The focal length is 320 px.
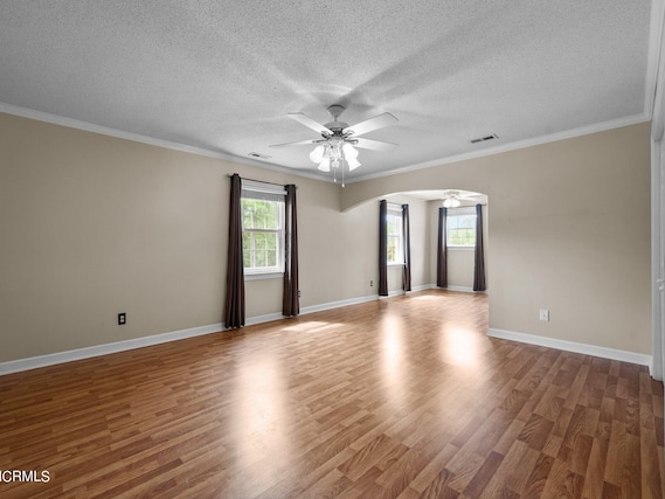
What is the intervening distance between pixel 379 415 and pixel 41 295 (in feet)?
11.4

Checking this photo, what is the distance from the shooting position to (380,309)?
20.6 feet

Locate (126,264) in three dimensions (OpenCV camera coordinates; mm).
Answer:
(-2464, 180, 3739)

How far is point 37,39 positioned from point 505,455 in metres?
3.88

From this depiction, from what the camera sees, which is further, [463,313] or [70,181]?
[463,313]

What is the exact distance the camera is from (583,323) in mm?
3761

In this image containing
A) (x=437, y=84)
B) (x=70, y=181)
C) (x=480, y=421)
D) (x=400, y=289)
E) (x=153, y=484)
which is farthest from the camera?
(x=400, y=289)

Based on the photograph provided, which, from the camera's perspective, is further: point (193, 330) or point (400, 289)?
point (400, 289)

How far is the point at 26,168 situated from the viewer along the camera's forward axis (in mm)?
3071

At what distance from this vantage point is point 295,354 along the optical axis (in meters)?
3.58

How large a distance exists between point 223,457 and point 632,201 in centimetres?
442

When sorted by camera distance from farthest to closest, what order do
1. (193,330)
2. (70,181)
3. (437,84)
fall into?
(193,330)
(70,181)
(437,84)

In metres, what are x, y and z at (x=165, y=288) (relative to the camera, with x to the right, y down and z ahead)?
(-2.16, 0.50, 4.06)

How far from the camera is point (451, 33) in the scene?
2056mm

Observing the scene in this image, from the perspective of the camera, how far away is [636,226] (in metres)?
3.46

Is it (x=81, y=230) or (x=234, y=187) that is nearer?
(x=81, y=230)

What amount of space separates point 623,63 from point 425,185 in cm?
278

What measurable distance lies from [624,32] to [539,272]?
2.64 metres

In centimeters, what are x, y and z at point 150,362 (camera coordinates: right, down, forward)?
(-192, 119, 330)

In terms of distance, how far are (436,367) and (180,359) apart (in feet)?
8.79

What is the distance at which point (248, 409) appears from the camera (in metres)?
2.38

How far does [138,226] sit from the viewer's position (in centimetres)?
383

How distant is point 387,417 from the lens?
7.50 ft
